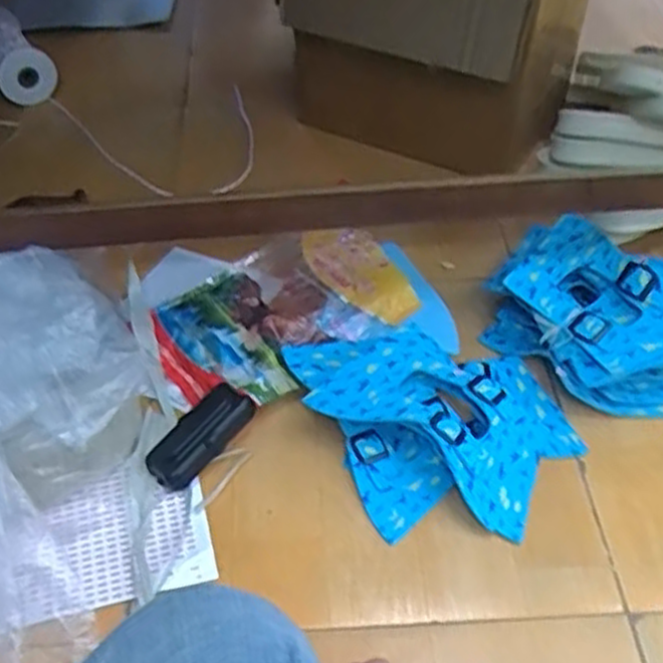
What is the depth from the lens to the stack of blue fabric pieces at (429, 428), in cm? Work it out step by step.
Edge pixels: (282, 351), (585, 451)
Physical size across the view ~ 29.2 cm
Size in the image = sqrt((585 - 282)**2 + (451 - 351)**2) = 319 px
Focal length ~ 790 px
Distance from the camera = focal length * physical size / size in the image = 790 * 29.2 / 319 = 72.3 cm
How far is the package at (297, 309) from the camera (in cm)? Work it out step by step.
Edge pixels: (154, 336), (418, 300)
Physical size across the view ~ 28.0 cm
Size in the image = sqrt((418 - 154)**2 + (336 - 300)**2) = 266 px
Distance from the camera = focal length * physical size / size in the image = 790 * 28.0 / 266 = 83.2 cm
